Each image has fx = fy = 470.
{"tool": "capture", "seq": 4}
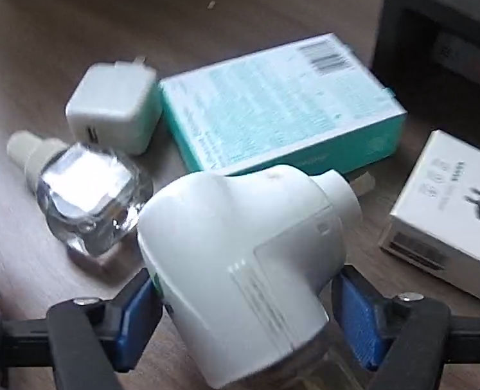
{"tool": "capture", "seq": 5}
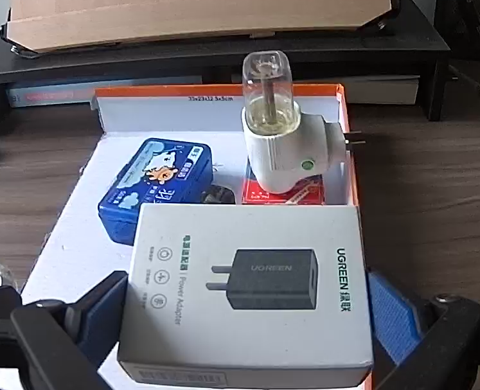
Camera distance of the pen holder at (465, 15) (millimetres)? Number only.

498

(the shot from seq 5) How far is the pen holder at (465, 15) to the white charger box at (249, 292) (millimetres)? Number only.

514

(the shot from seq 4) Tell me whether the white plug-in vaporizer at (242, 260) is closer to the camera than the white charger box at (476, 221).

yes

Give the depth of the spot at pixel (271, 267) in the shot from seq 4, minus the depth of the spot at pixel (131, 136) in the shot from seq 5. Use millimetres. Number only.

-338

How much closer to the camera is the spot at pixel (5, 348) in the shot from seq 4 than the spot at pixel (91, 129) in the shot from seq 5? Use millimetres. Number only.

387

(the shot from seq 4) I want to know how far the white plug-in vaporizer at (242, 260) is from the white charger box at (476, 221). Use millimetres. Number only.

121

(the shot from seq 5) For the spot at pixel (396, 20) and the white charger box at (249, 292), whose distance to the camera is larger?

spot at pixel (396, 20)

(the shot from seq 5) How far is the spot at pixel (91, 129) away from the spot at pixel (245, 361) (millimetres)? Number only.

400

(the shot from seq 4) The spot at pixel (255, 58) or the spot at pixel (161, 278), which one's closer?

spot at pixel (161, 278)

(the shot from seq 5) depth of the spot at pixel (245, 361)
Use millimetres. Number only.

118

